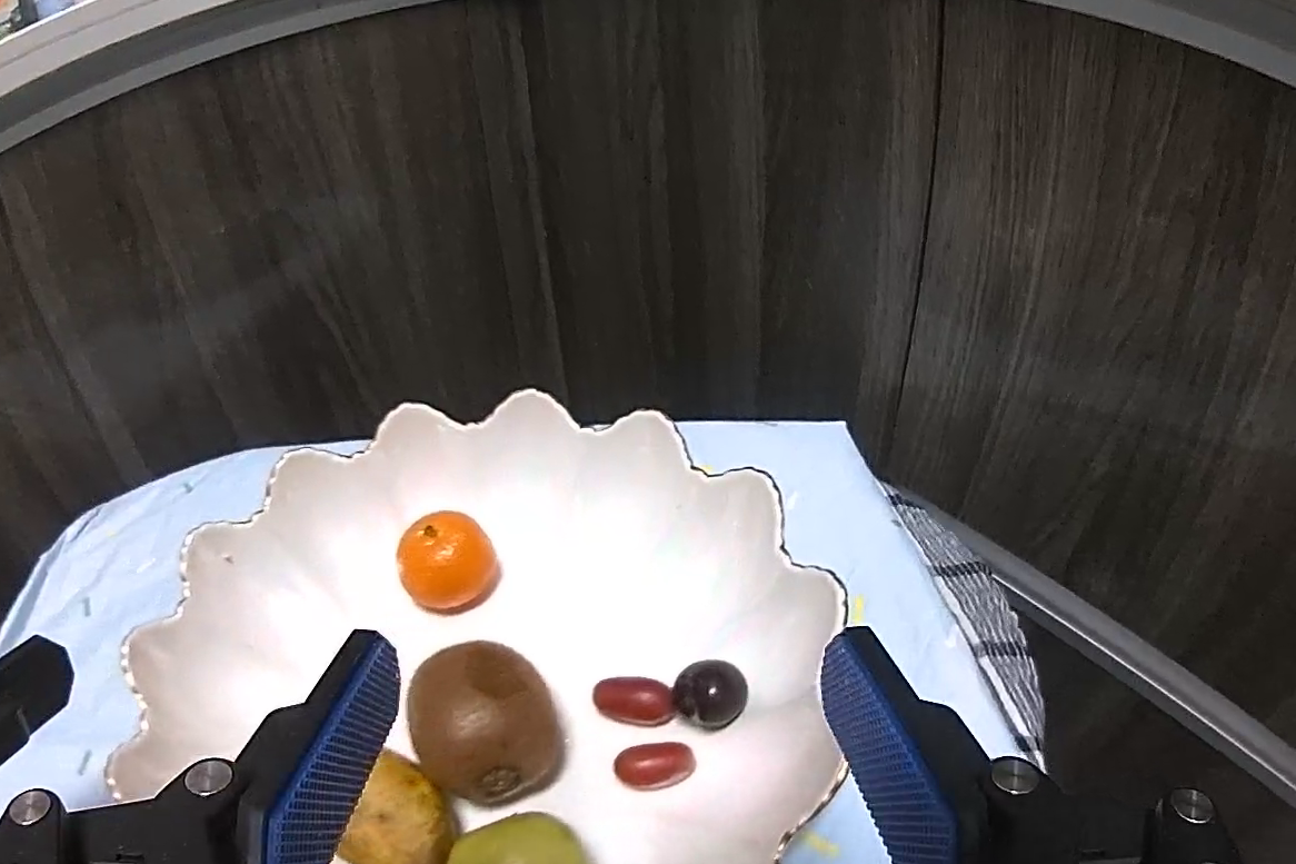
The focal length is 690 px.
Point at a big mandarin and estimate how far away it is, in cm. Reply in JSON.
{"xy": [447, 562], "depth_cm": 29.6}
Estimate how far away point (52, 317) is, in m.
0.374
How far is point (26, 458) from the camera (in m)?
0.397
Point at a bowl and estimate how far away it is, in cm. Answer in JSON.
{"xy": [639, 562], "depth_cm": 31.1}
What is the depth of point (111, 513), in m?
0.386
